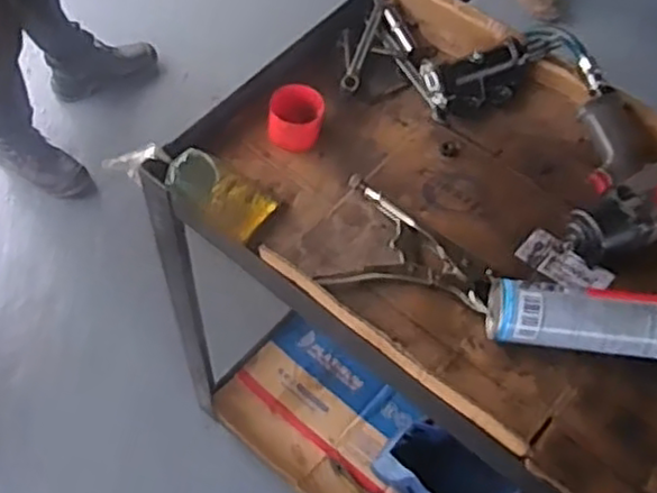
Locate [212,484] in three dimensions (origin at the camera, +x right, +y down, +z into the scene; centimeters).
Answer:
(-24.7, 50.9, 152.0)

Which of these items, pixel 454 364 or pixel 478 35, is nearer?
pixel 454 364

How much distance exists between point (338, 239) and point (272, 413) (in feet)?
2.52

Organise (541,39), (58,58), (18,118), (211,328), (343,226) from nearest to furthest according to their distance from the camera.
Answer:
(343,226), (541,39), (211,328), (18,118), (58,58)

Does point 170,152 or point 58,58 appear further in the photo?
point 58,58

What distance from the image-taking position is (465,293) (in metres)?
0.82

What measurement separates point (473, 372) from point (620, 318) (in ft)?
0.49

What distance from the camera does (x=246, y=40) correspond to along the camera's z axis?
8.143ft

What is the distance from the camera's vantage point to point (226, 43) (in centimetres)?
241.0

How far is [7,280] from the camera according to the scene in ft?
5.75

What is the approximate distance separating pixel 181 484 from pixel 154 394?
206mm

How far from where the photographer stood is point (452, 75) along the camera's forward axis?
0.94m

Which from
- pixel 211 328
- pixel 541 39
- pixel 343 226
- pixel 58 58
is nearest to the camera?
pixel 343 226

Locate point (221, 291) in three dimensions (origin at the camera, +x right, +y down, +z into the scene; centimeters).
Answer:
(-21.8, 9.2, 147.9)

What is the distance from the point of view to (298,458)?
1478 mm

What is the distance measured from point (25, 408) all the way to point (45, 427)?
6.7cm

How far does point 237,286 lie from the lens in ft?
4.88

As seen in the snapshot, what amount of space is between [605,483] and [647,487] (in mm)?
39

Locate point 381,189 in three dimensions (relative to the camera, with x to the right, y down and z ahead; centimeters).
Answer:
(6.1, -6.7, 89.7)

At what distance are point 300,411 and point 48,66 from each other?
4.129 ft

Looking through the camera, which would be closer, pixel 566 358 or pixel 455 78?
pixel 566 358

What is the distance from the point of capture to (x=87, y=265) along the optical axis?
5.778ft

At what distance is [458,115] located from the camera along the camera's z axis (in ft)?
3.19
